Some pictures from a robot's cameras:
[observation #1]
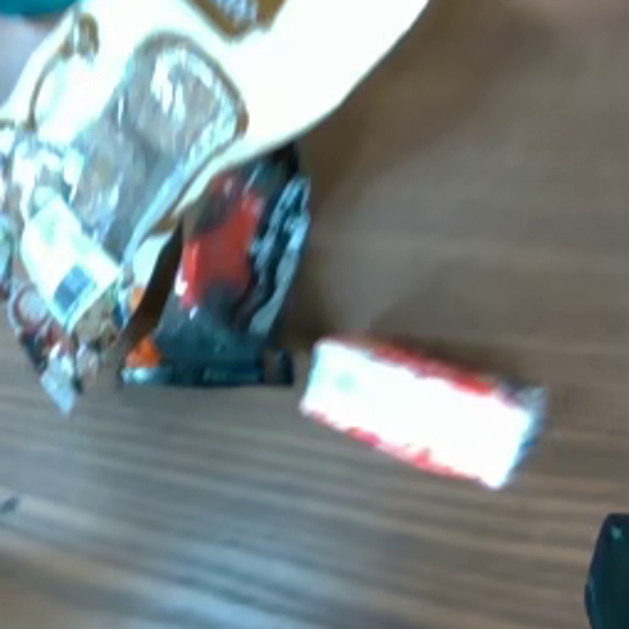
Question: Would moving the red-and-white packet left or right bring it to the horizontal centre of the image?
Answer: Left.

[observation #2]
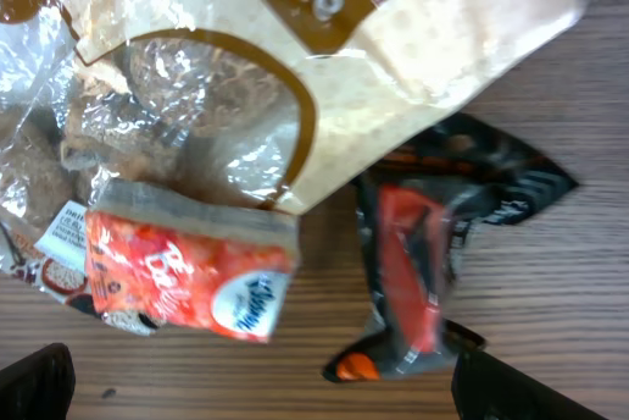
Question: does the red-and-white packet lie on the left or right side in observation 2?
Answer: Left.

